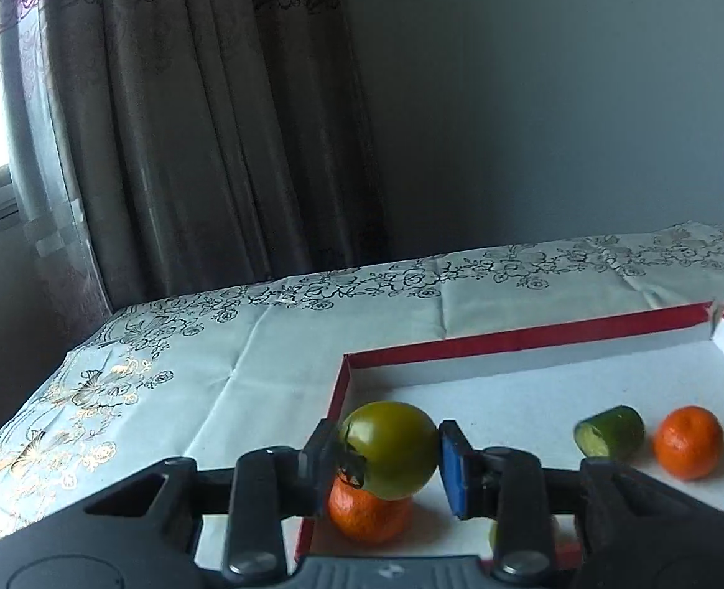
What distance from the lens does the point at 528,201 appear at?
3.692 feet

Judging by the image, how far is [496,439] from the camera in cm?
28.1

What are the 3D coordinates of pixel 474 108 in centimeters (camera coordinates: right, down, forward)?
(27.8, -47.5, 109.1)

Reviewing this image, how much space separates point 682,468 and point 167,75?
0.878 m

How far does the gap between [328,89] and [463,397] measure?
3.442ft

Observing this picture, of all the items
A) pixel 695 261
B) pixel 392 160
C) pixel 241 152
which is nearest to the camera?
pixel 695 261

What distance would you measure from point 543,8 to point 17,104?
1.111m

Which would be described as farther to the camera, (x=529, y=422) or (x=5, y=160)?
(x=5, y=160)

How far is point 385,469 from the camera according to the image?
134 mm

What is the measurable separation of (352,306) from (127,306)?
41.5cm

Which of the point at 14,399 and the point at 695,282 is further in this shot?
the point at 14,399

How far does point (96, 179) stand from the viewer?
0.626 meters

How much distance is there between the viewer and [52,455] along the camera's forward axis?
1.128 feet

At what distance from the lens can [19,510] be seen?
278 millimetres

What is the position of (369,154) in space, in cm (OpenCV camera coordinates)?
(1.7, -39.5, 127.5)

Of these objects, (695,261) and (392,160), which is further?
(392,160)

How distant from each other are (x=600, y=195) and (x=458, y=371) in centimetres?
90.2

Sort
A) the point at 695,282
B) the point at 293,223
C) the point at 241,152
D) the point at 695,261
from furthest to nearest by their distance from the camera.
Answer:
the point at 293,223, the point at 241,152, the point at 695,261, the point at 695,282

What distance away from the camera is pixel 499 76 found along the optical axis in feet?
3.367

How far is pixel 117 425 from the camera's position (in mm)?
377

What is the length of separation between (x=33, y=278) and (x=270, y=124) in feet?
1.837

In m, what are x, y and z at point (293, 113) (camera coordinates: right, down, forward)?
(-0.175, -0.452, 1.094)

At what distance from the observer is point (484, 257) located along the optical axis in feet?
1.854
